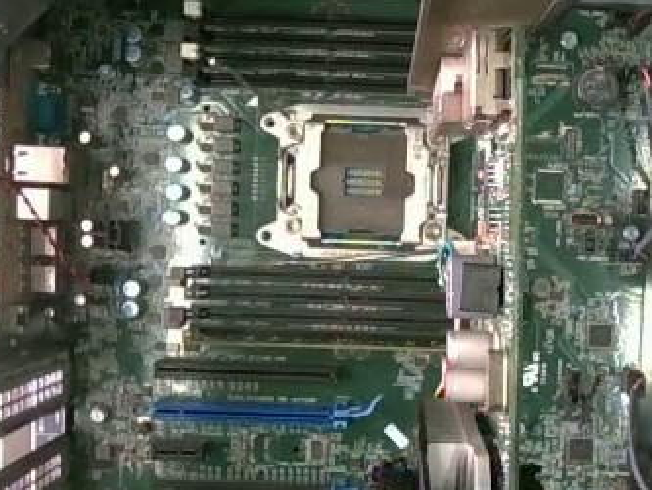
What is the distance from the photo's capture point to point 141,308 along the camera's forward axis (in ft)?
1.295

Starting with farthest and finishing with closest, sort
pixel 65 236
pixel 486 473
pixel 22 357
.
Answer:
pixel 65 236, pixel 22 357, pixel 486 473

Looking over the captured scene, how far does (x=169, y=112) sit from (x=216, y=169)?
0.037 meters

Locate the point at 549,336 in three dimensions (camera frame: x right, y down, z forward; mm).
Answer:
(112, 46, 376)

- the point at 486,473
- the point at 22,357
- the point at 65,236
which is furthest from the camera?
the point at 65,236

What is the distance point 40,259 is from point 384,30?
20.0cm

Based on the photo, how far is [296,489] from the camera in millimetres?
386

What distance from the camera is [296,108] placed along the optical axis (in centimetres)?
38.6

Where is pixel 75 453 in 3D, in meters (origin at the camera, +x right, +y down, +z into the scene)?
(-0.125, 0.106, 0.400)

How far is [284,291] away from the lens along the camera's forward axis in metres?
0.386

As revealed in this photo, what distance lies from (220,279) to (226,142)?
2.65 inches

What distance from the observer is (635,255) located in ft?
1.167

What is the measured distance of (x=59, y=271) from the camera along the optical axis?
15.28 inches

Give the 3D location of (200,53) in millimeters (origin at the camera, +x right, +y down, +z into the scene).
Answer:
(-59, -92, 383)

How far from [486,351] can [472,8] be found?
0.059 meters

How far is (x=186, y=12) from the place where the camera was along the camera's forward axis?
14.72 inches

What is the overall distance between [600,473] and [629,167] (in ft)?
0.509

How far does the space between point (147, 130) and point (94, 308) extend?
3.65 inches

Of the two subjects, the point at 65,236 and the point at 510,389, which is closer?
the point at 510,389

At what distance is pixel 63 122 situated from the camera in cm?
39.7

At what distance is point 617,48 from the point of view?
0.373 m

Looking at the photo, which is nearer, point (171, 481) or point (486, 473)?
point (486, 473)

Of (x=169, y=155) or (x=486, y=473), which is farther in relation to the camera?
(x=169, y=155)
